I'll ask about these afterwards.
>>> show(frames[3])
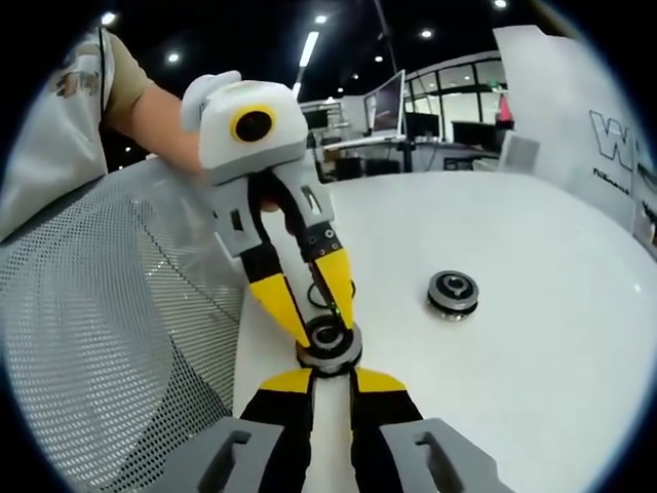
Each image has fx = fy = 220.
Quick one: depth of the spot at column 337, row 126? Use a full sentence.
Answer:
Looking through the camera, the spot at column 337, row 126 is about 135.7 inches away.
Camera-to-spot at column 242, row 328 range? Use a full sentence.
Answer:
Measured from the camera, the spot at column 242, row 328 is 6.5 inches away.
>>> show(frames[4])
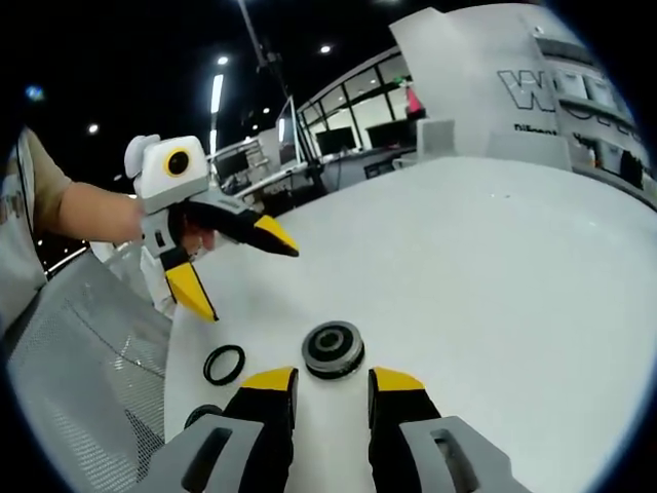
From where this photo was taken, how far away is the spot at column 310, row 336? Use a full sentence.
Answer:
The distance from the camera to the spot at column 310, row 336 is 5.9 inches.
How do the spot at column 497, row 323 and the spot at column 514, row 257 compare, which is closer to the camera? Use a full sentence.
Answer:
Of the two, the spot at column 497, row 323 and the spot at column 514, row 257, the one nearest the camera is the spot at column 497, row 323.
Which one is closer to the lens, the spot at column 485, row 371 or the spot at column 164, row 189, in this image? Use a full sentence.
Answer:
In the comparison between the spot at column 485, row 371 and the spot at column 164, row 189, the closer to the camera is the spot at column 485, row 371.
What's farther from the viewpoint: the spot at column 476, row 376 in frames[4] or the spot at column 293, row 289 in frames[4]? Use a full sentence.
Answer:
Measured from the camera, the farther of the spot at column 476, row 376 in frames[4] and the spot at column 293, row 289 in frames[4] is the spot at column 293, row 289 in frames[4].
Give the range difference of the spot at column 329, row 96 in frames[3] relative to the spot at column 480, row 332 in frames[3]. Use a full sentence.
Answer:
From the viewpoint, the spot at column 329, row 96 in frames[3] is farther than the spot at column 480, row 332 in frames[3] by approximately 141.3 inches.
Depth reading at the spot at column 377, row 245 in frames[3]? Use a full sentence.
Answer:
Relative to the camera, the spot at column 377, row 245 in frames[3] sits at a depth of 9.8 inches.
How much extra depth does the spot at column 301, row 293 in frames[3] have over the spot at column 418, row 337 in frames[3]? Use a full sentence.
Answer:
Depth-wise, the spot at column 301, row 293 in frames[3] exceeds the spot at column 418, row 337 in frames[3] by 2.3 inches.
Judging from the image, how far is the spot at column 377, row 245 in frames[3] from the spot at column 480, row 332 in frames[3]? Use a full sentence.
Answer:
A straight line from the spot at column 377, row 245 in frames[3] to the spot at column 480, row 332 in frames[3] would be 6.0 inches long.
